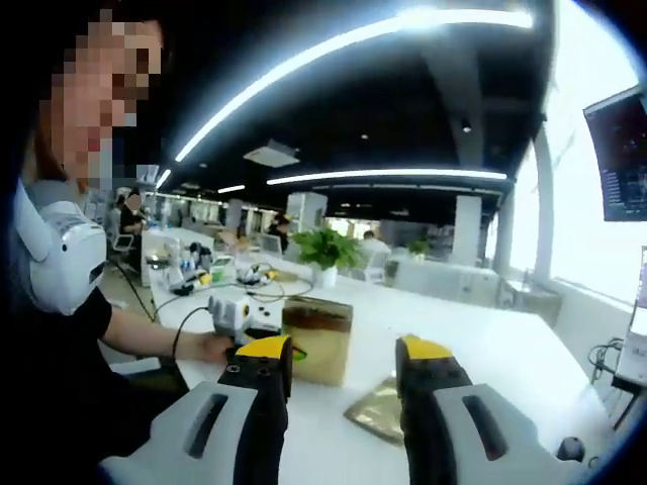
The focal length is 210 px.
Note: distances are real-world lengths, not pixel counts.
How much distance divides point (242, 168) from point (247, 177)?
0.390 metres

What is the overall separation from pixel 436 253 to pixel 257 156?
5024 millimetres

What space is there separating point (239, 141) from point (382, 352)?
4715 mm

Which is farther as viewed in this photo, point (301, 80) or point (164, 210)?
point (164, 210)

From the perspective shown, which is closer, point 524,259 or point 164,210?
point 524,259

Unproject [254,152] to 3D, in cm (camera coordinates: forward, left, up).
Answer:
(402.2, 183.8, 190.8)

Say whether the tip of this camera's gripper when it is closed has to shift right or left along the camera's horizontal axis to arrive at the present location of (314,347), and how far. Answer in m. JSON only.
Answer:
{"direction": "left", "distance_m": 0.058}

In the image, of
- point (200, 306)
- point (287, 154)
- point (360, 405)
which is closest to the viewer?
point (360, 405)

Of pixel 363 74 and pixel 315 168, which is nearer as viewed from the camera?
pixel 363 74

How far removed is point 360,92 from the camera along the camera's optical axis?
7.478 feet

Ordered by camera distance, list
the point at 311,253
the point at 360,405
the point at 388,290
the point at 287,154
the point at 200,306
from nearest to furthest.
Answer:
the point at 360,405 → the point at 200,306 → the point at 311,253 → the point at 388,290 → the point at 287,154

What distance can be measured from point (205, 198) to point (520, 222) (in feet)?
24.419

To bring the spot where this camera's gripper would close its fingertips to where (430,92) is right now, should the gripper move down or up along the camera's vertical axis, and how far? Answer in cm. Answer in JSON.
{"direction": "up", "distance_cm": 189.2}

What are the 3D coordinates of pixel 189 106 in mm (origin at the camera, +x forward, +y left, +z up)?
(2410, 2570, 2299)

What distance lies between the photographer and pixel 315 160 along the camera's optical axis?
180.08 inches

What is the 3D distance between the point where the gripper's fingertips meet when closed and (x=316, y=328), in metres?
0.246

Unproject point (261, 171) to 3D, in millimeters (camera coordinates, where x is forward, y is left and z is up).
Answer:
(5257, 2123, 1886)

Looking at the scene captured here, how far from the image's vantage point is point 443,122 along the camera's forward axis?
2525 millimetres

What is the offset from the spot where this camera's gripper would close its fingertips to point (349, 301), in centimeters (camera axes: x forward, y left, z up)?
(81.8, -2.7, -21.5)

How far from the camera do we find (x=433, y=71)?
1.534 m

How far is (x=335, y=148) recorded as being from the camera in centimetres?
395.4

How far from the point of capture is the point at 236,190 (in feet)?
17.682

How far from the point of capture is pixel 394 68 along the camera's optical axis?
5.709 feet

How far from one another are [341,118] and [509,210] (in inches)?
160.63

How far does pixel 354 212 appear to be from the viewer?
5.879 metres

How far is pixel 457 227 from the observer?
517.5 cm

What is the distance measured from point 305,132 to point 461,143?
267.5 cm
